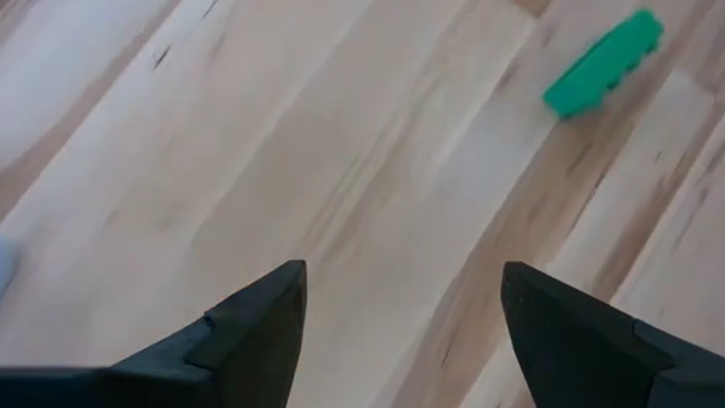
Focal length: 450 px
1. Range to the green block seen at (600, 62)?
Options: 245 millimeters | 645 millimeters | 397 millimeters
245 millimeters
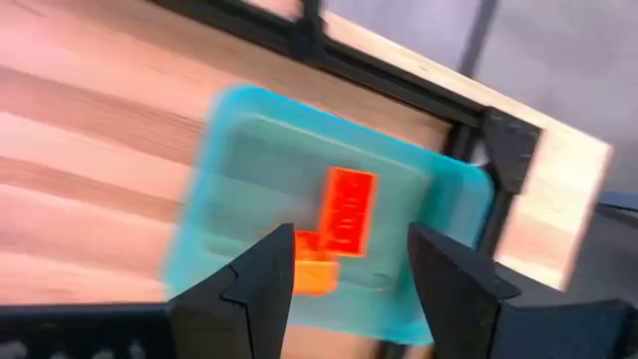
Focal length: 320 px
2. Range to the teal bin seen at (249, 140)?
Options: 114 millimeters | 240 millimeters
240 millimeters
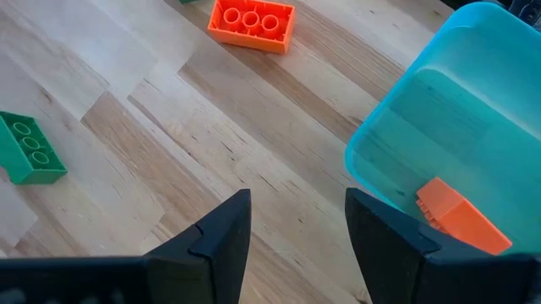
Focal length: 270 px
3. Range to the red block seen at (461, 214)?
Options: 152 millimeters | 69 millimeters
152 millimeters
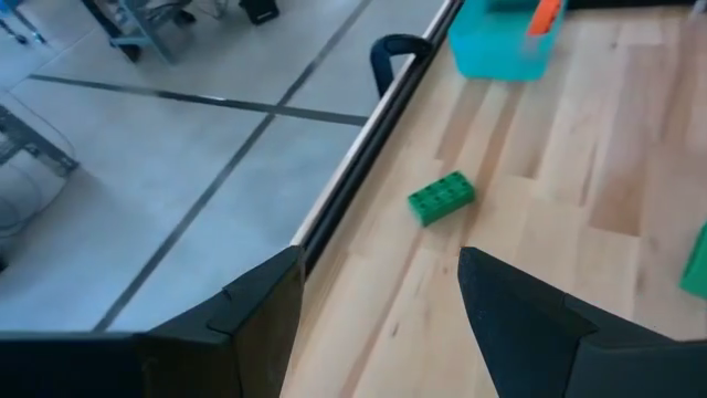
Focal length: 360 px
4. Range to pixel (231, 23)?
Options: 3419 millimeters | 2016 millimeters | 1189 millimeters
3419 millimeters
